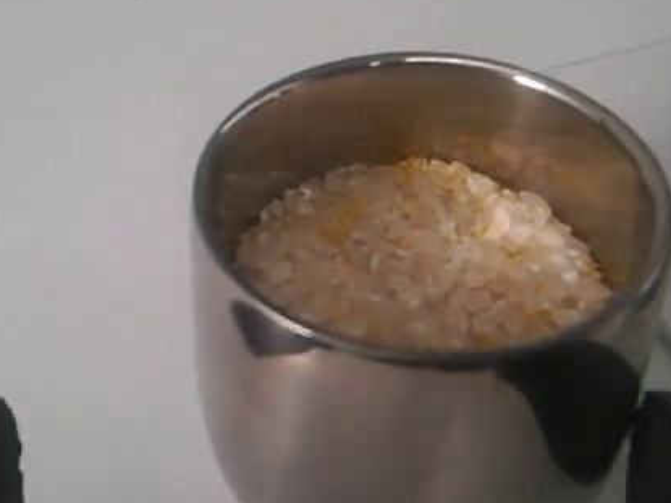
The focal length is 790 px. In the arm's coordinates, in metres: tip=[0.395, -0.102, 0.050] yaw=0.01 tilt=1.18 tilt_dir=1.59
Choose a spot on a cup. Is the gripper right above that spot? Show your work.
Cup: pixel (332, 422)
Spot straight below the gripper: (323, 451)
Offset right in the picture ≈ 0.002 m
Offset up in the picture ≈ -0.005 m (measured parallel to the ground, though from here the point appears above the landing spot)
Picture right, in the arm's axes = (cos(yaw), sin(yaw)) = (cos(0.01), sin(0.01)) = (1.000, 0.010)
Picture up, in the arm's axes = (-sin(yaw), cos(yaw)) = (-0.010, 1.000)
Move = offset right × picture right + offset up × picture up = 0.002 × (1.000, 0.010) + (-0.005) × (-0.010, 1.000) = (0.002, -0.005) m
Goal = tip + move = (0.395, -0.102) + (0.002, -0.005) = (0.397, -0.107) m
Distance to move = √(0.002² + (-0.005)²) = 0.005 m
Lined up (within 0.02 m)? 0.005 < 0.02, so yes
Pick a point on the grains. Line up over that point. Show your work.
Grains: pixel (421, 251)
Spot straight below the gripper: (323, 451)
Offset right in the picture ≈ 0.016 m
Offset up in the picture ≈ 0.030 m
Picture right, in the arm's axes = (cos(yaw), sin(yaw)) = (cos(0.01), sin(0.01)) = (1.000, 0.010)
Picture up, in the arm's axes = (-sin(yaw), cos(yaw)) = (-0.010, 1.000)
Move = offset right × picture right + offset up × picture up = 0.016 × (1.000, 0.010) + 0.030 × (-0.010, 1.000) = (0.016, 0.030) m
Goal = tip + move = (0.395, -0.102) + (0.016, 0.030) = (0.411, -0.072) m
Distance to move = √(0.016² + 0.030²) = 0.034 m
Already lined up (within 0.02 m)? 0.034 ≥ 0.02, so no
